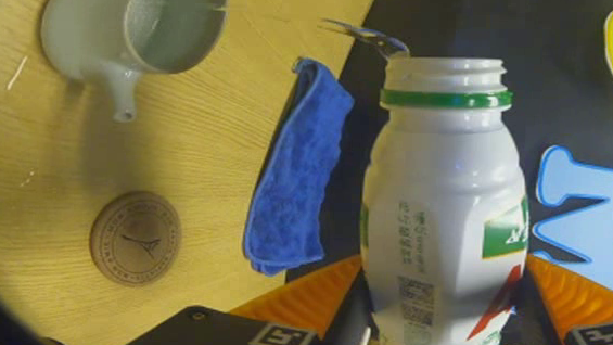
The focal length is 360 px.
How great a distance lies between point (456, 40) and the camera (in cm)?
53.5

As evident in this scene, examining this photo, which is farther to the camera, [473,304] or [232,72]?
[232,72]

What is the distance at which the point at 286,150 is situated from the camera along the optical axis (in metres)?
0.35

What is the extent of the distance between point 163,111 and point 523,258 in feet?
0.68

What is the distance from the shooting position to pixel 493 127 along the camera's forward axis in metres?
0.09

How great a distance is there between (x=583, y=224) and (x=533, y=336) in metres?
0.43

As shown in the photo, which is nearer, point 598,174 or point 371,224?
point 371,224

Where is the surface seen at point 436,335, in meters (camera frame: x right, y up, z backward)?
(0.040, -0.066, -0.107)

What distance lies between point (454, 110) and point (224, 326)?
8.9cm

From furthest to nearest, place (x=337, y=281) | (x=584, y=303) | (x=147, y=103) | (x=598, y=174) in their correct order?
(x=598, y=174) > (x=147, y=103) > (x=337, y=281) > (x=584, y=303)

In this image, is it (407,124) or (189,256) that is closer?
(407,124)

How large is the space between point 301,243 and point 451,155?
31.1 centimetres

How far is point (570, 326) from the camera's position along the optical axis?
0.222 feet

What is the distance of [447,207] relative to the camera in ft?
0.28

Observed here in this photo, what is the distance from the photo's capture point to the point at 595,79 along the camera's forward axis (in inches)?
16.33

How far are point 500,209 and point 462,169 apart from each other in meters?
0.02

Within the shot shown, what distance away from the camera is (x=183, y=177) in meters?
0.24

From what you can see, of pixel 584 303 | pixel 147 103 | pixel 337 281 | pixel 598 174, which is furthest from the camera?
pixel 598 174

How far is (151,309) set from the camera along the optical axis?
223 millimetres

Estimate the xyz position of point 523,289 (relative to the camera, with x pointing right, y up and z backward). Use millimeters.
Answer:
(71, -48, -100)

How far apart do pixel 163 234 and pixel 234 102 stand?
124 mm

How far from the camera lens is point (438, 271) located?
0.311 ft

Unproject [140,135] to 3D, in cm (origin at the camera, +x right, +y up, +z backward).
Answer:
(-10.2, 2.3, -19.5)
